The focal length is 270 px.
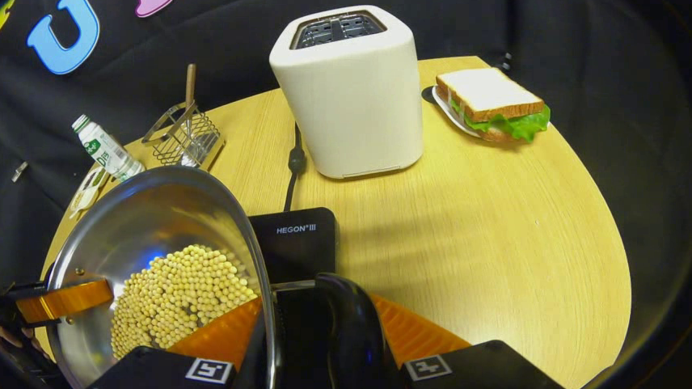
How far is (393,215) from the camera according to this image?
253 millimetres

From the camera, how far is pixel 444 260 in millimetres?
213

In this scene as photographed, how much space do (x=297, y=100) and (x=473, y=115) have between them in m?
0.19

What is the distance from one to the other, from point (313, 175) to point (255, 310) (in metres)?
0.22

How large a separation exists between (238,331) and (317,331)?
0.201 feet

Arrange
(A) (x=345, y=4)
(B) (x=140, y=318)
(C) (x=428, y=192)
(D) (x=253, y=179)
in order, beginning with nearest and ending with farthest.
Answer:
(B) (x=140, y=318) → (C) (x=428, y=192) → (D) (x=253, y=179) → (A) (x=345, y=4)

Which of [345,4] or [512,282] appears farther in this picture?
[345,4]

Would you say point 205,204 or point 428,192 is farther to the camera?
point 428,192

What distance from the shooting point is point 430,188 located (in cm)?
26.2

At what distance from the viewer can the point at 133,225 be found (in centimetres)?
19.6

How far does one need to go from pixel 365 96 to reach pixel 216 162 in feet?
0.95

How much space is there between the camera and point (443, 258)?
214mm

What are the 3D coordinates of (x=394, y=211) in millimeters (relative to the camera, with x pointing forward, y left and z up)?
(256, -48, -19)

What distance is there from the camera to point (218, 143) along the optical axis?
391mm

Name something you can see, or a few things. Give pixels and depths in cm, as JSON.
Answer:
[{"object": "white toaster", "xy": [350, 94], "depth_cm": 20.1}]

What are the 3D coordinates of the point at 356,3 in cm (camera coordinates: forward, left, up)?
(46.7, -4.5, 52.1)

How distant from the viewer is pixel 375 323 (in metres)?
0.10

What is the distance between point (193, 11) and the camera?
0.39 m
